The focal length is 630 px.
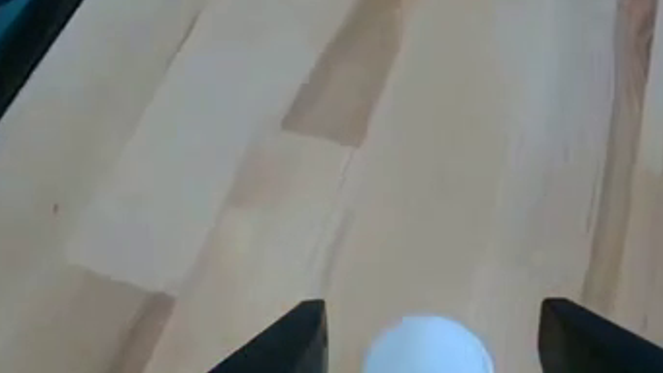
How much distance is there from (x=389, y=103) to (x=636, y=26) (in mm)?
105

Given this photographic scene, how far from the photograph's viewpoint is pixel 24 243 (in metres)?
0.216

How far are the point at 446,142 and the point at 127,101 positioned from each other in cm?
11.9

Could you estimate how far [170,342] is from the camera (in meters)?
0.195

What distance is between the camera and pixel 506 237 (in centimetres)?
20.2

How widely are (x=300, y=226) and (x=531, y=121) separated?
3.59 inches

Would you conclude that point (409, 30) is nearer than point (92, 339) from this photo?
No

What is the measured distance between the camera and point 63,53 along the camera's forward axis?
25.8 centimetres

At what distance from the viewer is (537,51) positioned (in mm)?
239

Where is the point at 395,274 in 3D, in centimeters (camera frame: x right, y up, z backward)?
(2.1, -2.8, -19.9)

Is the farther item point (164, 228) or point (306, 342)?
point (164, 228)

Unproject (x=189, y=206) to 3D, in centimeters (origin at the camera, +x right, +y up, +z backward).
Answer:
(-4.7, -0.7, -21.8)

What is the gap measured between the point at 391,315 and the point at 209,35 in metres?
0.135

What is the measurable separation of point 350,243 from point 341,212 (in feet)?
0.039

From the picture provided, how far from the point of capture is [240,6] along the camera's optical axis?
26.3cm

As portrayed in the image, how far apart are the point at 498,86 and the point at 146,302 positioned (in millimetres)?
144

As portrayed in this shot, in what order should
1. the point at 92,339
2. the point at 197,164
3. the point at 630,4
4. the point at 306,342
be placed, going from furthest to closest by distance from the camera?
the point at 630,4 > the point at 197,164 > the point at 92,339 > the point at 306,342

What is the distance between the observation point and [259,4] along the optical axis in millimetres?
263

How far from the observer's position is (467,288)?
0.194m

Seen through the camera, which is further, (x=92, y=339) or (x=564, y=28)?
(x=564, y=28)

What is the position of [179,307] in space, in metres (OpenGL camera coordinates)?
(-0.047, -0.038, -0.200)

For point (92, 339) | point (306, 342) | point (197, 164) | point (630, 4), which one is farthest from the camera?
point (630, 4)

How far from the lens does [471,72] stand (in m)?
0.237
